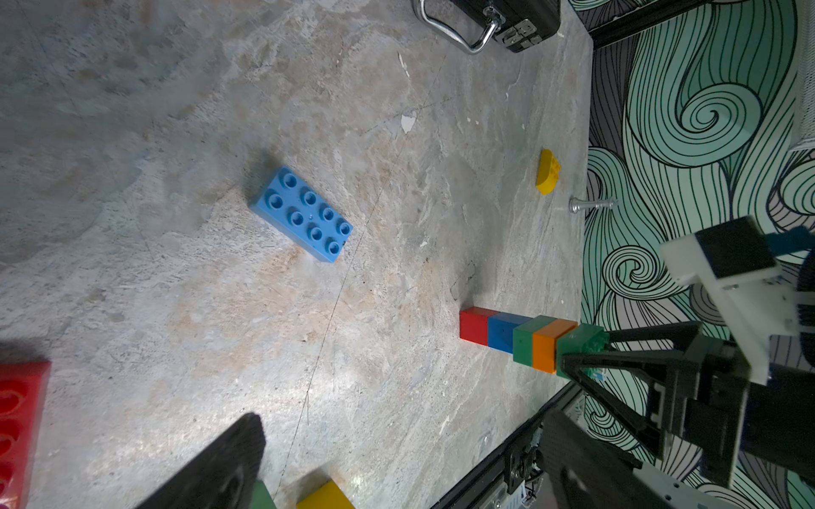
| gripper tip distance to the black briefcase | 0.413 metres |
